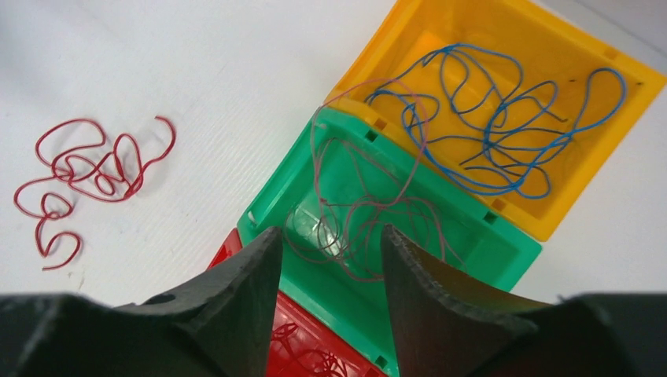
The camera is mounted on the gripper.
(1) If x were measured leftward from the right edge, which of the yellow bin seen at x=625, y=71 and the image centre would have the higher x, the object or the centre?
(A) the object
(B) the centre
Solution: B
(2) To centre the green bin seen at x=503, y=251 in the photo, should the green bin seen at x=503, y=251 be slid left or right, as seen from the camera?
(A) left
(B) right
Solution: A
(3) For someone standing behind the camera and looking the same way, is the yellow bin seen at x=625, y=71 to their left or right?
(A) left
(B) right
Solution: B
